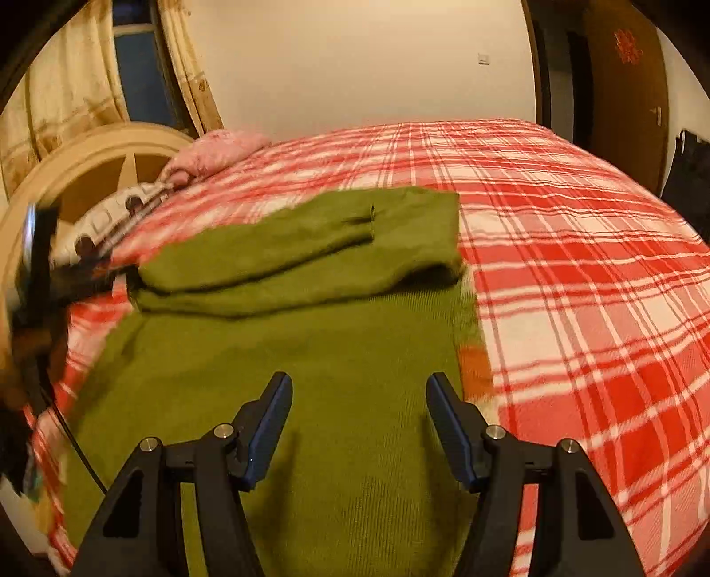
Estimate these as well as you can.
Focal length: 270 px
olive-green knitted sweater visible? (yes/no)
Yes.

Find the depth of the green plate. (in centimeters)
Not visible.

